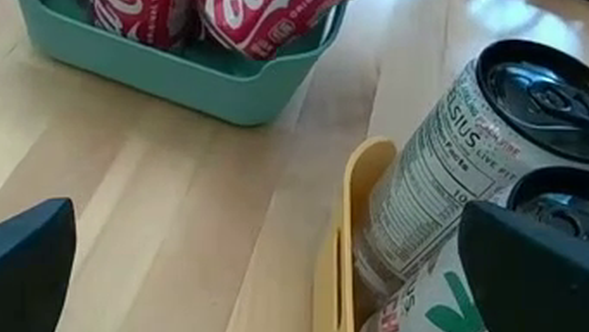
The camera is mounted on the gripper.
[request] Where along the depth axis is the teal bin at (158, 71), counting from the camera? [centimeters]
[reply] About 32.8 cm.
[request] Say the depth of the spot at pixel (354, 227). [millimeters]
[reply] About 279 mm.
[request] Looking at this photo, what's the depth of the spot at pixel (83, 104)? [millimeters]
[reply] About 336 mm.
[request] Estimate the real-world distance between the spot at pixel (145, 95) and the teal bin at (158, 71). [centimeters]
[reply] About 3.4 cm.
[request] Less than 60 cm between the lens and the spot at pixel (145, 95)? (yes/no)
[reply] Yes.
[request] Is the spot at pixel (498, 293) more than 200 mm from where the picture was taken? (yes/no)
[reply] No.
